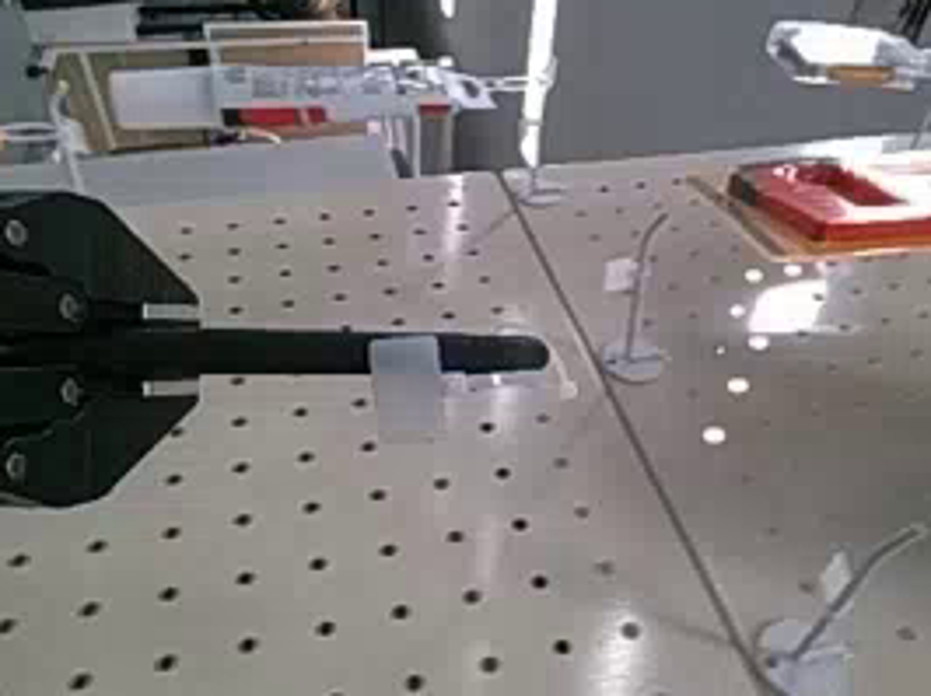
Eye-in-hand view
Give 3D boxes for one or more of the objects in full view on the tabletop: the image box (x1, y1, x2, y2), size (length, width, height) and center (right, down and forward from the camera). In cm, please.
white hook stand: [602, 213, 668, 385], [3.2, 2.8, 6.8], [9.3, -1.7, 38.9] cm

